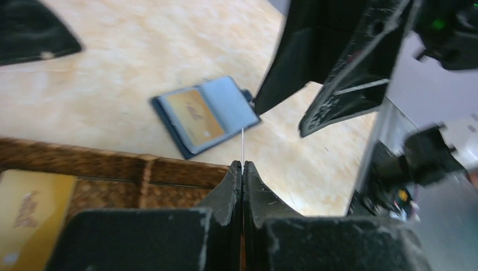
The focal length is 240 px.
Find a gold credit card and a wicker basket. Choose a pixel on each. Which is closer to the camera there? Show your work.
Gold credit card: at (199, 123), depth ~ 35.6 cm
Wicker basket: at (127, 180), depth ~ 28.1 cm
Comparison: 28.1 < 35.6
Answer: wicker basket
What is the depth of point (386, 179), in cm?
48.6
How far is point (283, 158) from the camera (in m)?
0.416
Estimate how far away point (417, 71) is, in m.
0.646
